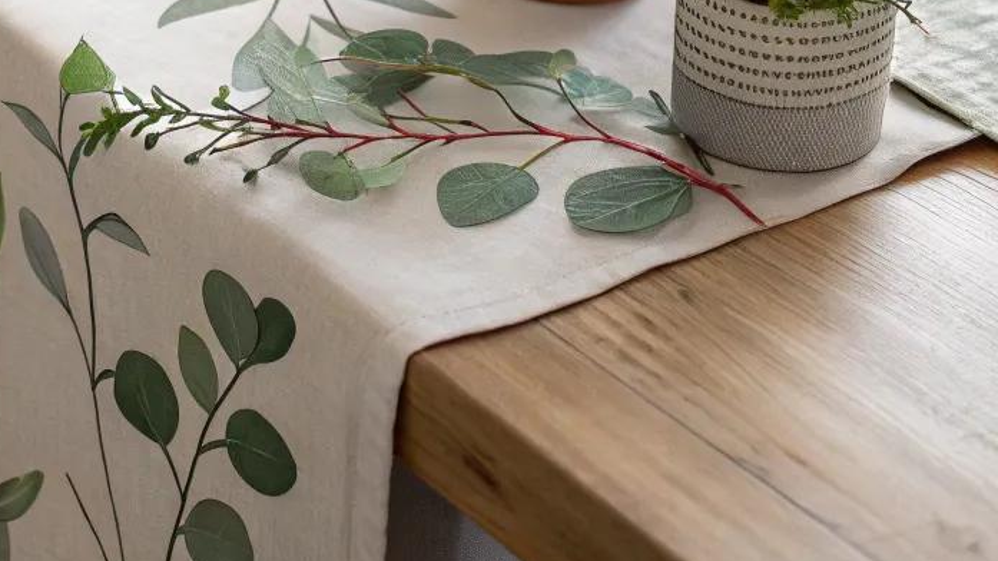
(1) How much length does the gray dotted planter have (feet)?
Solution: I make the gray dotted planter about 0.3 ft.
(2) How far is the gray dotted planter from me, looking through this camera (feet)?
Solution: It's 5.5 ft away.
